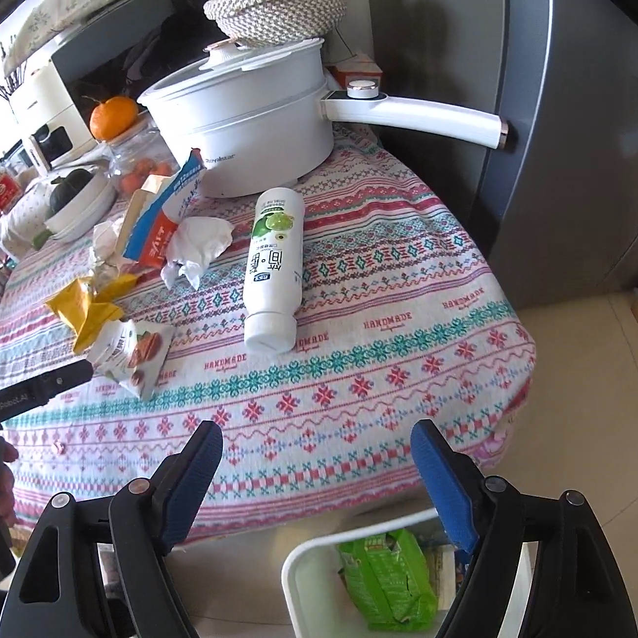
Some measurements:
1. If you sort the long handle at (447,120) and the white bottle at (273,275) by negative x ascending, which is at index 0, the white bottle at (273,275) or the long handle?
the long handle
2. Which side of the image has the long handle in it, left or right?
right
